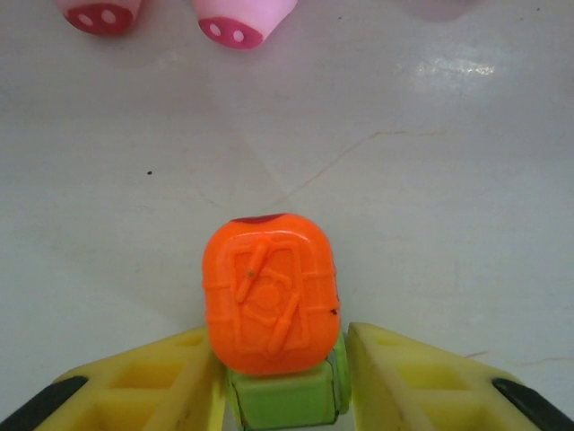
(1) Set the gripper width for the orange-topped toy near column 270, row 286: how wide is it, in millimeters?
Solution: 24 millimetres or so.
(2) what depth is the orange-topped toy near column 270, row 286 at
(Unit: millimeters)
Solution: About 64 millimetres from the camera.
(3) What distance is the pink pig toy near column 239, row 24 from the camera at, in millimeters?
Solution: Somewhere near 91 millimetres.
